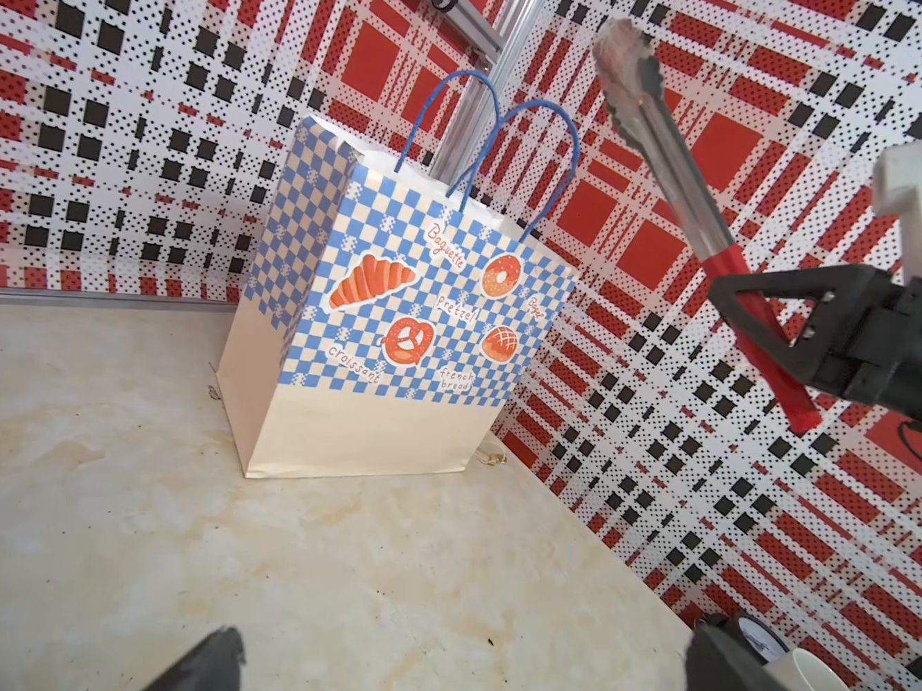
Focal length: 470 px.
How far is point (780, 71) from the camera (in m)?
0.564
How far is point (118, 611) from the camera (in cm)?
29.6
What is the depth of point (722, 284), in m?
0.306
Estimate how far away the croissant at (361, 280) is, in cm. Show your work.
Actual span ≈ 6.2 cm
Edge pixels: (330, 295), (401, 263)
Apparent span = sqrt((401 - 330)^2 + (295 - 263)^2) = 78 px
Distance from the camera = focal length * actual span / apparent span = 470 * 6.2 / 78 = 37.4 cm
